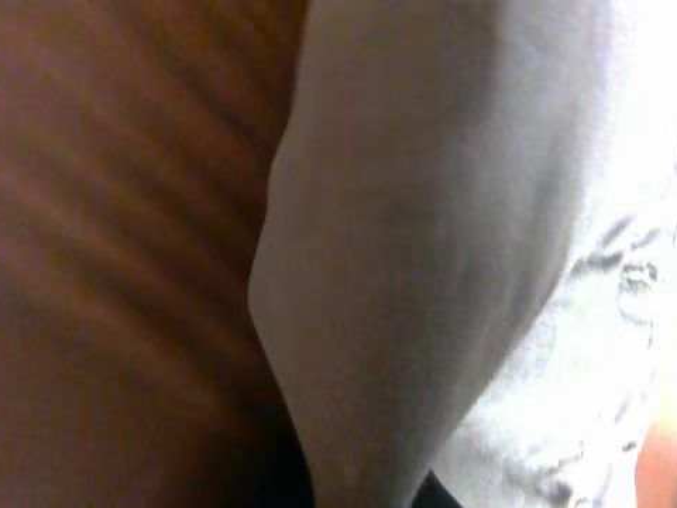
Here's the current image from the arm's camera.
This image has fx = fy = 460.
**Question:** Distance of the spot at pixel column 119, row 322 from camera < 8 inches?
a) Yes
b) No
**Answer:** a

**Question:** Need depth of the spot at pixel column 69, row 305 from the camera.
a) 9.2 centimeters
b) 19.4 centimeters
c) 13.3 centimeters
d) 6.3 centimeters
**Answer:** a

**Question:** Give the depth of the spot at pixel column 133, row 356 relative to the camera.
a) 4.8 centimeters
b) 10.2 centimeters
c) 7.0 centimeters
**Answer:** b

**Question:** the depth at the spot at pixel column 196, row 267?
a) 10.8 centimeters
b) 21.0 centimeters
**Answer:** a

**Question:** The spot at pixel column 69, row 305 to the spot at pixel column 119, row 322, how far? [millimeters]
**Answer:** 10 millimeters

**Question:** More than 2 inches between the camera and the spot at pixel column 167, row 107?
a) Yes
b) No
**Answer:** a

